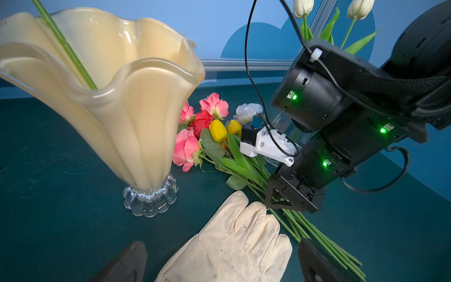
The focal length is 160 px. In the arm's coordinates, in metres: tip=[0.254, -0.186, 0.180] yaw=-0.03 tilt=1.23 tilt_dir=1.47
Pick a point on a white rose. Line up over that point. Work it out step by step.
White rose: at (246, 112)
Going straight down, the gripper lands at: (198, 279)
Error right in the image ≈ 0.087 m
Error up in the image ≈ 0.321 m
Image right, in the arm's axes = (cos(yaw), sin(yaw)) = (cos(-0.03), sin(-0.03)) = (1.000, -0.030)
Image up, in the arm's axes = (-sin(yaw), cos(yaw)) = (0.030, 1.000)
Move = error right × image right + error up × image up = 0.087 × (1.000, -0.030) + 0.321 × (0.030, 1.000) = (0.097, 0.318) m
Target = tip + move = (0.254, -0.186) + (0.097, 0.318) = (0.351, 0.132) m
Distance to move = √(0.097² + 0.318²) = 0.332 m
Lined up already (within 0.02 m)? 0.332 ≥ 0.02, so no
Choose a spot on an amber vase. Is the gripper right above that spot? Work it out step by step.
Amber vase: at (110, 110)
Going straight down, the gripper lands at: (198, 279)
Error right in the image ≈ -0.080 m
Error up in the image ≈ 0.058 m
Image right, in the arm's axes = (cos(yaw), sin(yaw)) = (cos(-0.03), sin(-0.03)) = (1.000, -0.030)
Image up, in the arm's axes = (-sin(yaw), cos(yaw)) = (0.030, 1.000)
Move = error right × image right + error up × image up = -0.080 × (1.000, -0.030) + 0.058 × (0.030, 1.000) = (-0.078, 0.060) m
Target = tip + move = (0.254, -0.186) + (-0.078, 0.060) = (0.176, -0.126) m
Distance to move = √((-0.078)² + 0.060²) = 0.098 m
Lined up (within 0.02 m)? 0.098 ≥ 0.02, so no
